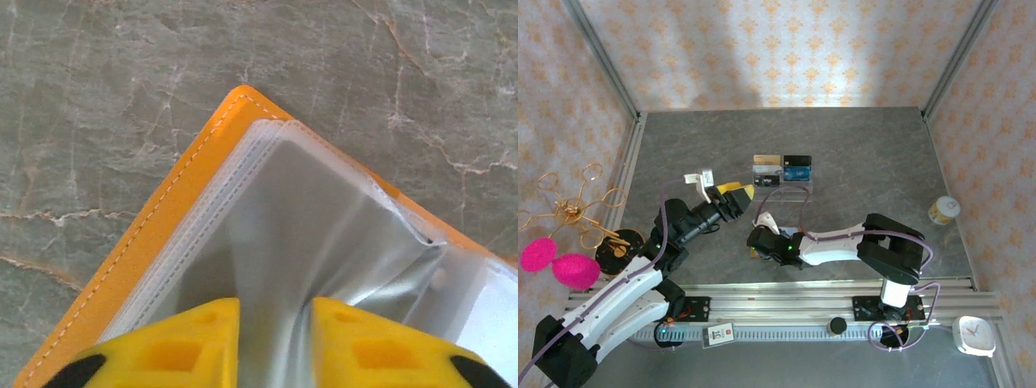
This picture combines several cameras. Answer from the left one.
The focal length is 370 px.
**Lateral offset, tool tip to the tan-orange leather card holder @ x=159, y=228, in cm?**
left 3.5

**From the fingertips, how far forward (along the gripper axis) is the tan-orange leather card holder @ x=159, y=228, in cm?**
2.3

